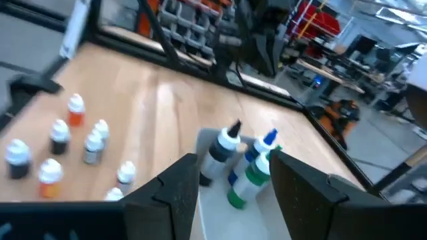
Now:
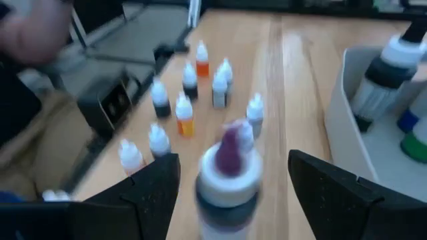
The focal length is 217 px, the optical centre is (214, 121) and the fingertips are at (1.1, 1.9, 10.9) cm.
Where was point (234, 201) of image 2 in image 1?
out of view
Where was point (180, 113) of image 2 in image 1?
[46, 176]
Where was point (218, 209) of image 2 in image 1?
out of view
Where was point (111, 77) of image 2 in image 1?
out of view
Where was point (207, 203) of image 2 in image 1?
out of view
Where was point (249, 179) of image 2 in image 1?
out of view
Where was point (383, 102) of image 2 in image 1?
[218, 168]
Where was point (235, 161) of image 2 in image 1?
out of view
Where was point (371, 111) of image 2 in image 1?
[211, 174]
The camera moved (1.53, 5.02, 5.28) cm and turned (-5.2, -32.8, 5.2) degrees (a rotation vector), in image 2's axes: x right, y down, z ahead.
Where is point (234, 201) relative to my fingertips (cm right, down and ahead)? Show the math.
In image 1: out of view, so can't triangulate
Estimated depth ~ 9.2 cm
Right of the camera = (x - centre x) * depth / focal length = (234 - 214) * 9.2 / 217 = 0.8 cm
Down from the camera = (y - centre y) * depth / focal length = (201 - 121) * 9.2 / 217 = 3.4 cm
Offset = (right, down, depth) - fingertips = (0.8, 3.4, 9.2) - (1.1, 1.9, 10.9) = (-0.3, 1.5, -1.7) cm
If I closed now, would that point be between the fingertips? yes
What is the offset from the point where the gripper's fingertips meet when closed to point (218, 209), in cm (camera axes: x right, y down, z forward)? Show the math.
In image 1: out of view, so can't triangulate
Estimated depth ~ 9.6 cm
Right of the camera = (x - centre x) * depth / focal length = (218 - 214) * 9.6 / 217 = 0.2 cm
Down from the camera = (y - centre y) * depth / focal length = (209 - 121) * 9.6 / 217 = 3.9 cm
Offset = (right, down, depth) - fingertips = (0.2, 3.9, 9.6) - (1.1, 1.9, 10.9) = (-0.9, 2.0, -1.3) cm
If I closed now, would that point be between the fingertips? maybe
